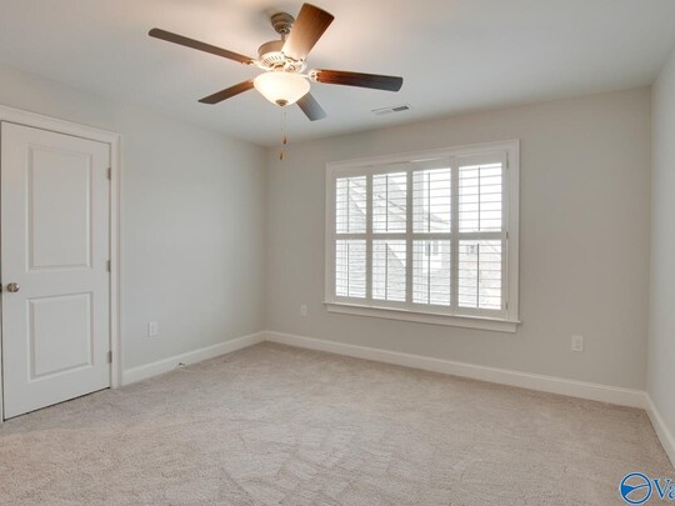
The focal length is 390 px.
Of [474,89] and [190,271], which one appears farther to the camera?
[190,271]

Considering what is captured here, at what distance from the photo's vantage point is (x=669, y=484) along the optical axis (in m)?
2.07

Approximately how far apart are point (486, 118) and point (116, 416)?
3908 millimetres

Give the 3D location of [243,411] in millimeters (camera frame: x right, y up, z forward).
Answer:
(-711, -1196, 2941)

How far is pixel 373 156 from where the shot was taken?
4.17 meters

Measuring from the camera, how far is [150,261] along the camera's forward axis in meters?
3.71

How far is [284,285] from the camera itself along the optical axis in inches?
193

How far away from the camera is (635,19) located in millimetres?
2054

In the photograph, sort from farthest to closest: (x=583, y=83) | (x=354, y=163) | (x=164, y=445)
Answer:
(x=354, y=163) → (x=583, y=83) → (x=164, y=445)

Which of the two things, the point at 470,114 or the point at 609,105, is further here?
the point at 470,114

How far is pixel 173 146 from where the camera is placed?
12.6ft

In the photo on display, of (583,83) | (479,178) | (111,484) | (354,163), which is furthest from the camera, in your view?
(354,163)

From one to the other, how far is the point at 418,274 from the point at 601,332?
160cm

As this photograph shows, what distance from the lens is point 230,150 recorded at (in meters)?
4.47

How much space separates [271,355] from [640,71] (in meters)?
4.11

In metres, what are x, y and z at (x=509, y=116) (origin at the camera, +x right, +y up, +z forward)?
(1.54, 1.22, 3.44)

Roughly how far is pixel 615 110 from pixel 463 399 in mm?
2601

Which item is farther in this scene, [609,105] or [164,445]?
[609,105]

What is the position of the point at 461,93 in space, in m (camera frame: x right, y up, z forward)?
(1.01, 1.29, 3.11)

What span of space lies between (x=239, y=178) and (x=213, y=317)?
1652mm

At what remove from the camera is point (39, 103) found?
2.90 m

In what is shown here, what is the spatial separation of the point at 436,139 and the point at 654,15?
1.91 m

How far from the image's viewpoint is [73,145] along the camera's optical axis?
3.09m
